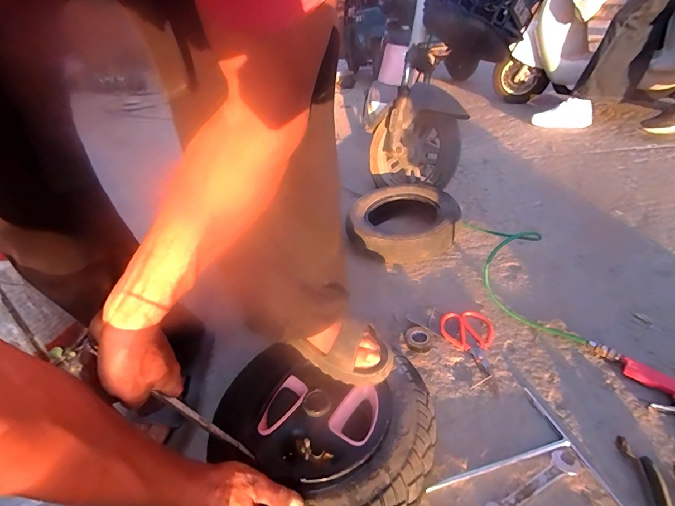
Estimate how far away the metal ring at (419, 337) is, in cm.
69.9
